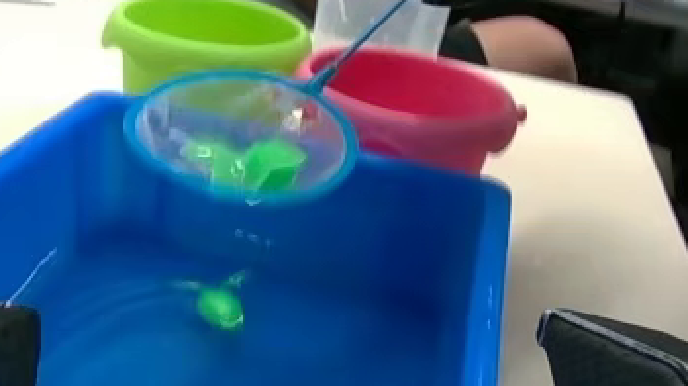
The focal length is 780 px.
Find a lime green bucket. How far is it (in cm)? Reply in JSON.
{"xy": [226, 30], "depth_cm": 45.5}
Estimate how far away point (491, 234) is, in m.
0.275
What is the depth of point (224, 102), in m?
0.286
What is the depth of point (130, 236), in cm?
36.4
